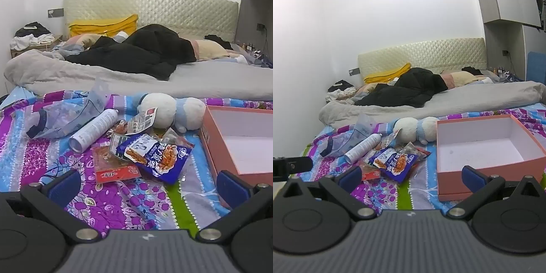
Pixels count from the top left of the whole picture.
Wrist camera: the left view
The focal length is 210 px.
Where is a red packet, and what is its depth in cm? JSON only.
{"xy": [113, 169], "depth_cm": 51.7}
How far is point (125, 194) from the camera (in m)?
0.46
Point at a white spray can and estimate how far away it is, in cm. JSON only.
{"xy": [95, 129], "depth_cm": 63.0}
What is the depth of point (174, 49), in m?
1.10
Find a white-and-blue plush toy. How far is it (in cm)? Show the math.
Location: (169, 112)
Edges: (167, 127), (171, 97)
Apparent span = √((171 - 167)² + (127 - 97)²) = 30 px
Physical span ≈ 10.6 cm
Depth = focal length × physical span / apparent span = 210 × 10.6 / 30 = 74.2 cm
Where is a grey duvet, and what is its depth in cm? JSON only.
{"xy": [149, 78], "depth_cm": 94.3}
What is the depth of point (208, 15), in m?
1.93
